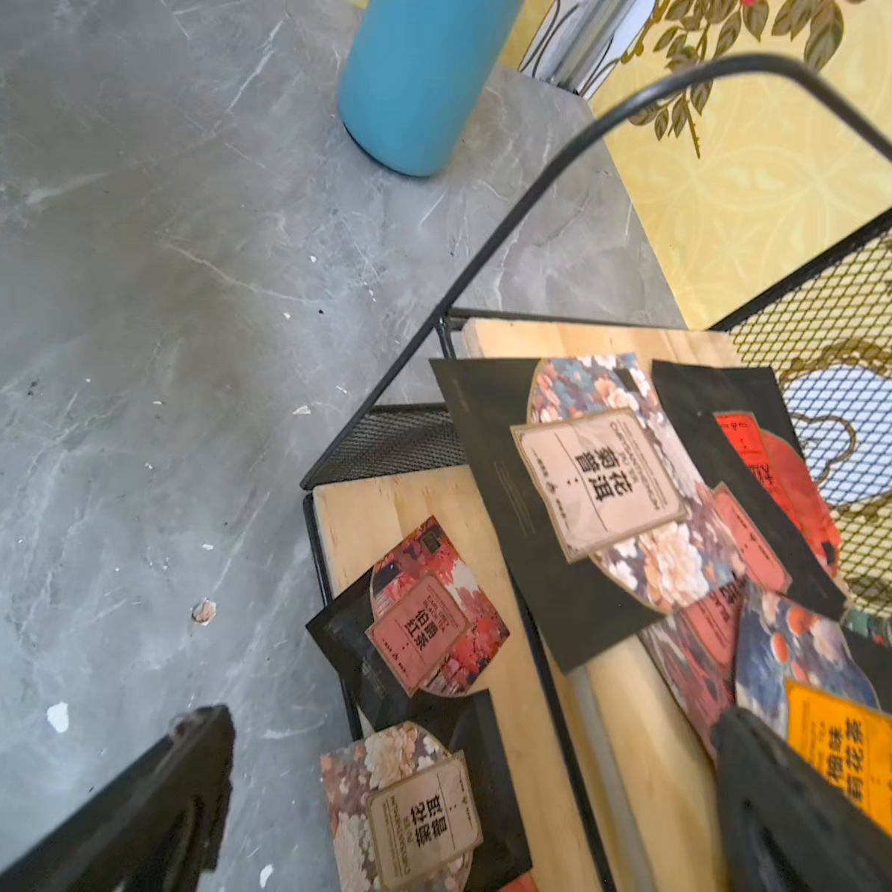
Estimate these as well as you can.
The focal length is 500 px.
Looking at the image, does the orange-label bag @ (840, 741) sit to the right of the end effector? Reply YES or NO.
YES

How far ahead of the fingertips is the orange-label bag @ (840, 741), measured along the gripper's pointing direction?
~0.038 m

